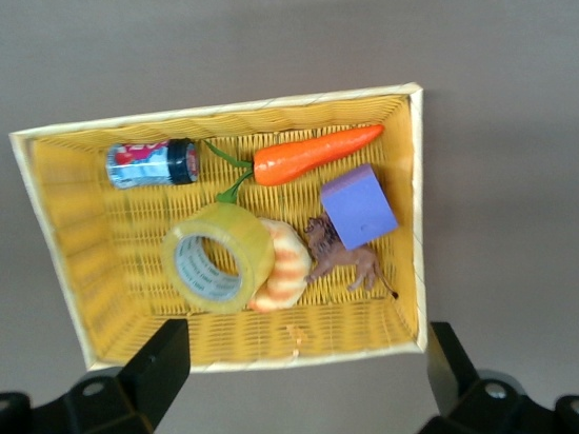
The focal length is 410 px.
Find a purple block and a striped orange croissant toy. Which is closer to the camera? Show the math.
Purple block: at (354, 201), depth: about 40.9 cm
Striped orange croissant toy: at (284, 287), depth: about 46.1 cm
Depths: 40.9 < 46.1
Closer to the camera: purple block
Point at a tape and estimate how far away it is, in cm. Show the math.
Position in the image: (214, 291)
Edge pixels: (181, 294), (256, 219)
Apparent span = sqrt((256 - 181)^2 + (294 - 219)^2) = 106 px
Real span: about 11.9 cm
Depth = focal length * real span / apparent span = 410 * 11.9 / 106 = 46.0 cm
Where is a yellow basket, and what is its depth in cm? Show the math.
Position in the image: (103, 231)
Edge pixels: (53, 258), (420, 217)
Apparent span = sqrt((420 - 53)^2 + (258 - 217)^2) = 369 px
Real span: about 38.3 cm
Depth = focal length * real span / apparent span = 410 * 38.3 / 369 = 42.6 cm
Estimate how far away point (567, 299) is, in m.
0.515
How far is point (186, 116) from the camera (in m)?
0.381
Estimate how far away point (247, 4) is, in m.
0.416
